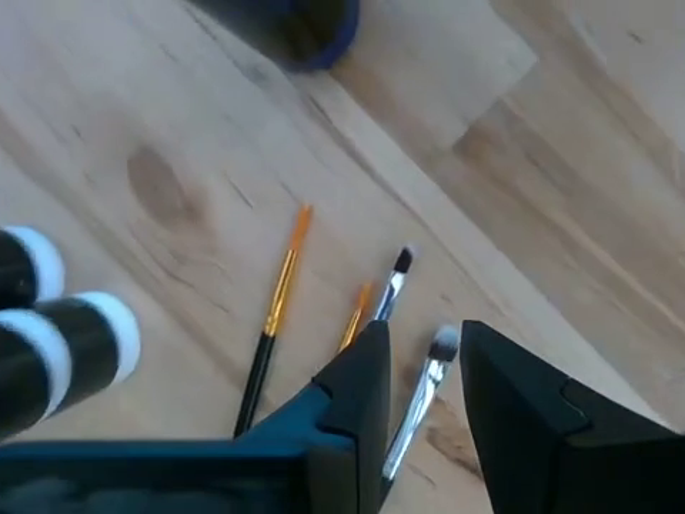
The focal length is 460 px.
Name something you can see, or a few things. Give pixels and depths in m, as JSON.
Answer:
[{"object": "silver-ferruled brush", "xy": [420, 393], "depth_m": 0.140}]

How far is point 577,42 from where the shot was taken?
4.63 inches

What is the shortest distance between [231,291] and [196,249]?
0.061 feet

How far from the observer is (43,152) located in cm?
16.9

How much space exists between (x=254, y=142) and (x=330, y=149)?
2.5 centimetres

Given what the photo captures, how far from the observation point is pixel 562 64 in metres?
0.119

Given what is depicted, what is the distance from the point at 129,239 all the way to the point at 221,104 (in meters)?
0.056

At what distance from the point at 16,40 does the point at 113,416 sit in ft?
0.439

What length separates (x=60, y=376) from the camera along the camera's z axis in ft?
0.440

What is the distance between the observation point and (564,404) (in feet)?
0.203

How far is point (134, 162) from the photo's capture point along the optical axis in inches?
6.28

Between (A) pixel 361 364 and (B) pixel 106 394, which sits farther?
(B) pixel 106 394

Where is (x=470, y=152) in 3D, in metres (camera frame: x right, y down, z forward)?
(0.037, -0.030, 0.129)

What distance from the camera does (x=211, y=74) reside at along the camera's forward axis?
0.486 ft

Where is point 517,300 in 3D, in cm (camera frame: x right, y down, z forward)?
(5.1, 1.3, 13.0)

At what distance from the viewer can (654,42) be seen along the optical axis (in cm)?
11.2

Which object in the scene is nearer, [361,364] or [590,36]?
[361,364]

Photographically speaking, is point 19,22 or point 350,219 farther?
point 19,22
